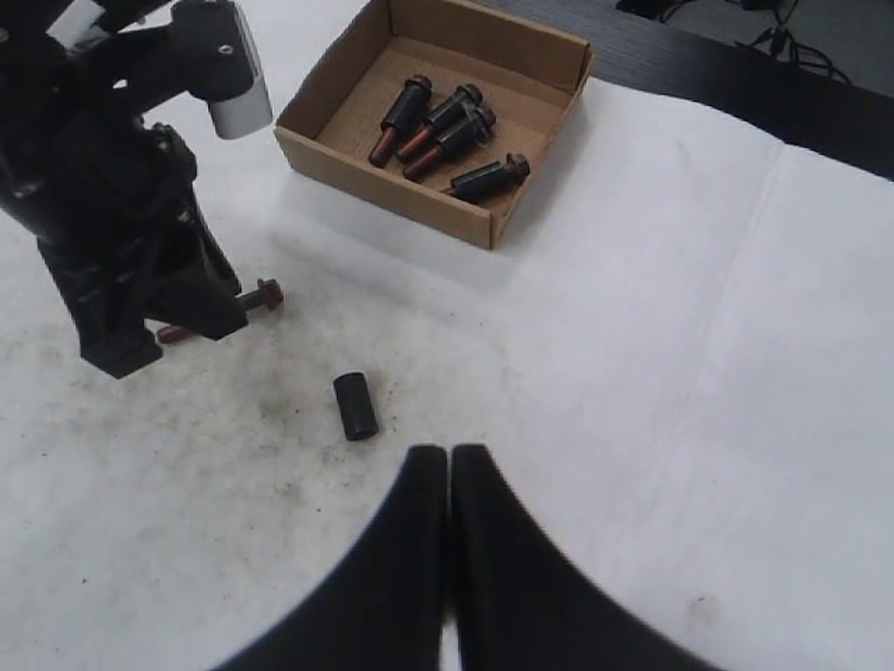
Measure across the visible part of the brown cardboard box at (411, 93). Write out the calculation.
Actual span: about 16.1 cm
Edges: (324, 56), (546, 150)
Span in the image = sqrt((546 - 324)^2 + (150 - 56)^2) = 241 px
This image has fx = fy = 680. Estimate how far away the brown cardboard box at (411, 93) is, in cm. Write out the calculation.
Distance = focal length * actual span / span in the image = 680 * 16.1 / 241 = 45.4 cm
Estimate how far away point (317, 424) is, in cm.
37.9
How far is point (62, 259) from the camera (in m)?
0.27
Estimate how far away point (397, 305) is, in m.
0.41
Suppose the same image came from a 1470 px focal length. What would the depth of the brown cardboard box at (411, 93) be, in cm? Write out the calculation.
Distance = focal length * actual span / span in the image = 1470 * 16.1 / 241 = 98.2 cm
